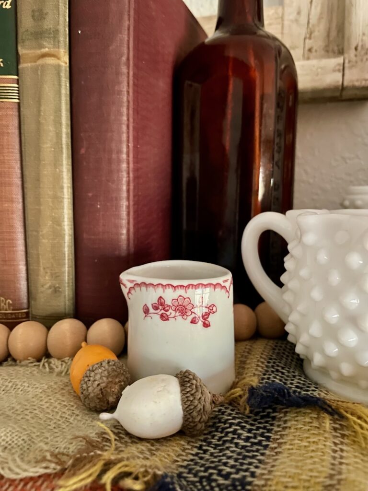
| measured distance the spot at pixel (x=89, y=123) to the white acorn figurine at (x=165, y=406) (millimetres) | 157 |
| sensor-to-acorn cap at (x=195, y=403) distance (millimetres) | 261 |
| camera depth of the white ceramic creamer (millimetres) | 292 |
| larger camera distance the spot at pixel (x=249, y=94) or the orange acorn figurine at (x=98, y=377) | spot at pixel (x=249, y=94) |
